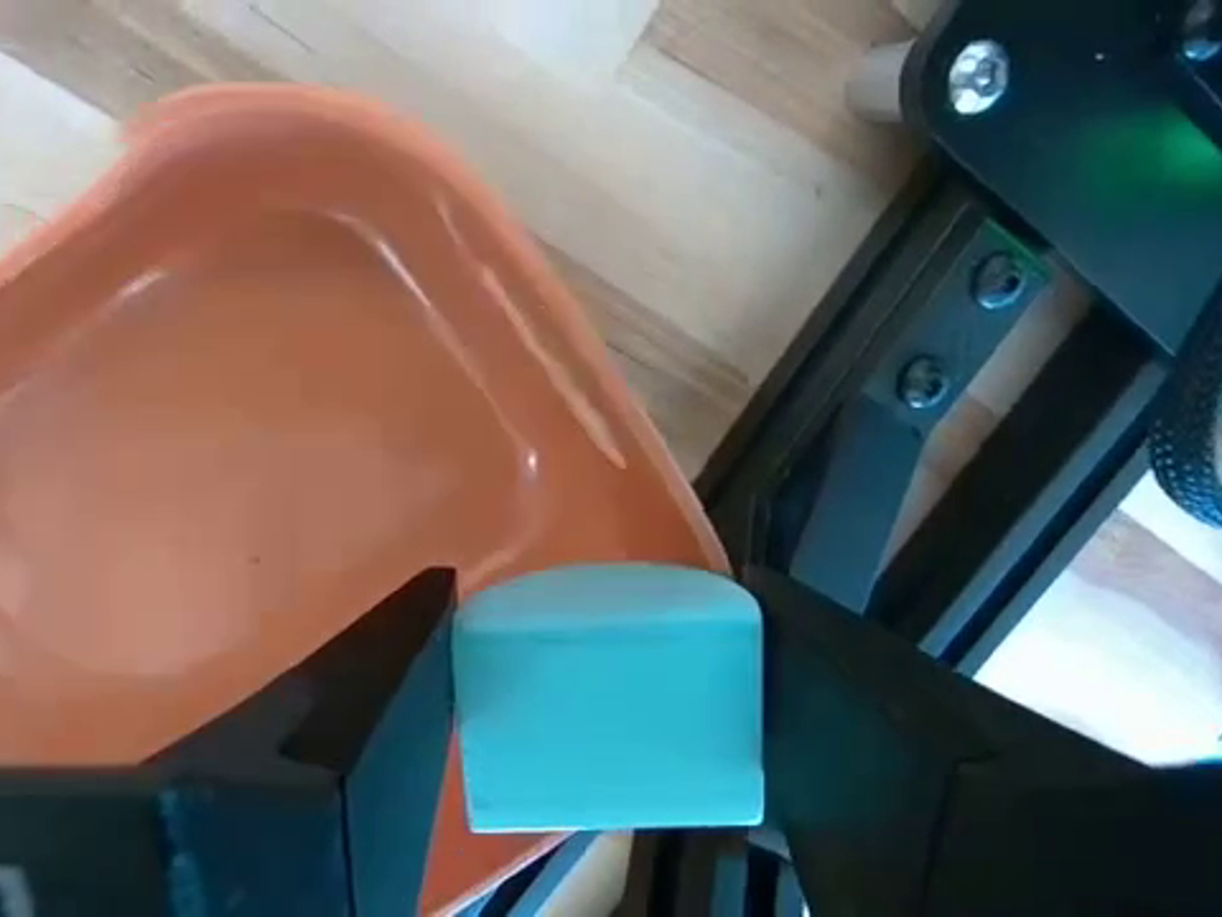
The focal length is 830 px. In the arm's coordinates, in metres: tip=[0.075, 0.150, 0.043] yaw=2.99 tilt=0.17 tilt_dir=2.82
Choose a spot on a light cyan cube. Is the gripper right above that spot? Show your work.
Light cyan cube: at (612, 668)
Spot straight below the gripper: (596, 609)
Error right in the picture ≈ -0.002 m
Error up in the picture ≈ 0.003 m
Picture right, in the arm's axes = (cos(yaw), sin(yaw)) = (cos(2.99), sin(2.99)) = (-0.989, 0.151)
Picture up, in the arm's axes = (-sin(yaw), cos(yaw)) = (-0.151, -0.989)
Move = error right · picture right + error up · picture up = -0.002 · (-0.989, 0.151) + 0.003 · (-0.151, -0.989) = (0.002, -0.003) m
New position = tip + move = (0.075, 0.150) + (0.002, -0.003) = (0.077, 0.147) m
Length of the move = √(0.002² + (-0.003)²) = 0.004 m
Lined up (within 0.02 m)? 0.004 < 0.02, so yes
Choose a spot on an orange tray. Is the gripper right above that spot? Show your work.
Orange tray: at (148, 485)
Spot straight below the gripper: (596, 609)
Error right in the picture ≈ -0.069 m
Error up in the picture ≈ 0.001 m
Picture right, in the arm's axes = (cos(yaw), sin(yaw)) = (cos(2.99), sin(2.99)) = (-0.989, 0.151)
Picture up, in the arm's axes = (-sin(yaw), cos(yaw)) = (-0.151, -0.989)
Move = error right · picture right + error up · picture up = -0.069 · (-0.989, 0.151) + 0.001 · (-0.151, -0.989) = (0.068, -0.011) m
New position = tip + move = (0.075, 0.150) + (0.068, -0.011) = (0.143, 0.139) m
Length of the move = √(0.068² + (-0.011)²) = 0.069 m
Lined up (within 0.02 m)? 0.069 ≥ 0.02, so no
